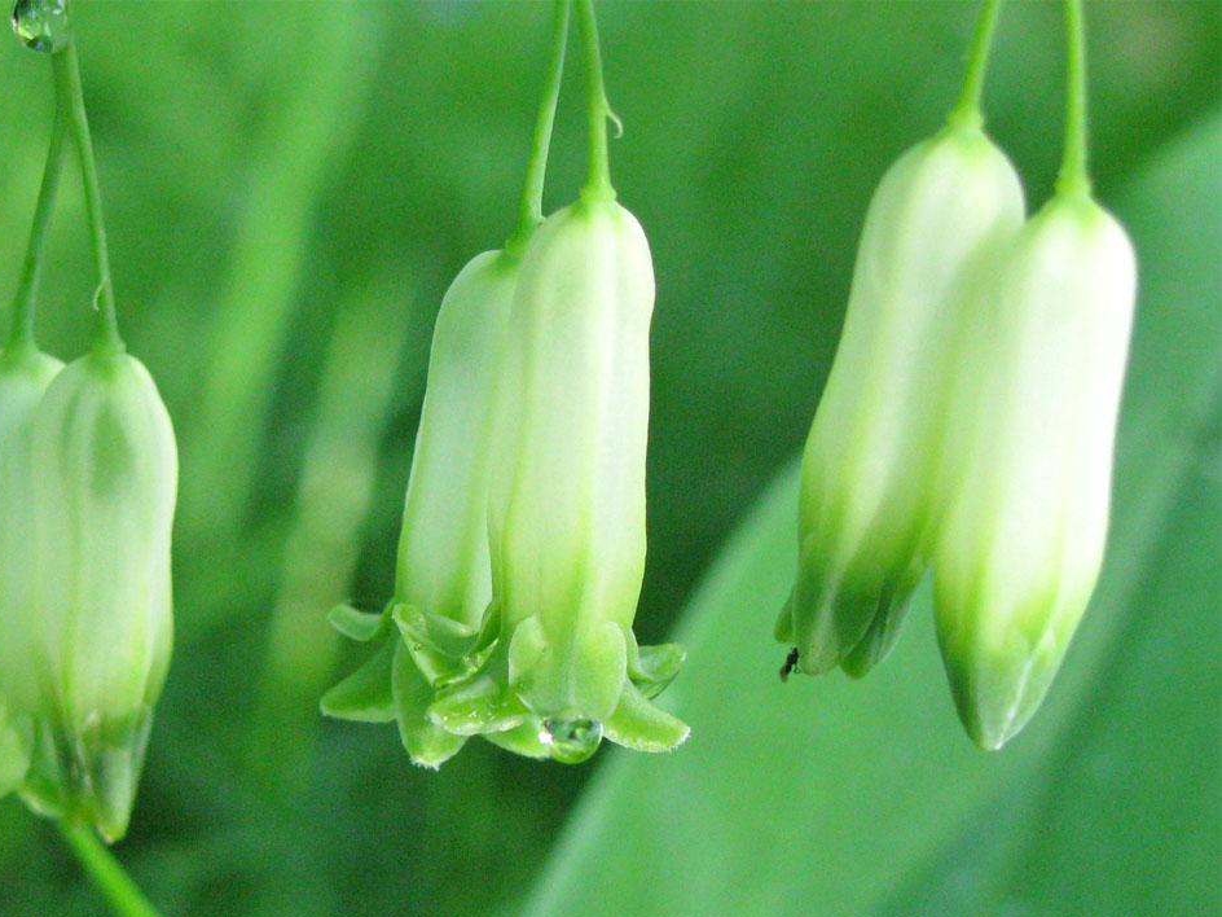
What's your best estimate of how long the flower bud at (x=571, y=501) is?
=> 18 millimetres.
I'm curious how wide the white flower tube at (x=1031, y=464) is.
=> 5 millimetres.
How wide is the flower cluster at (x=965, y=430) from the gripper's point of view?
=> 9 millimetres.
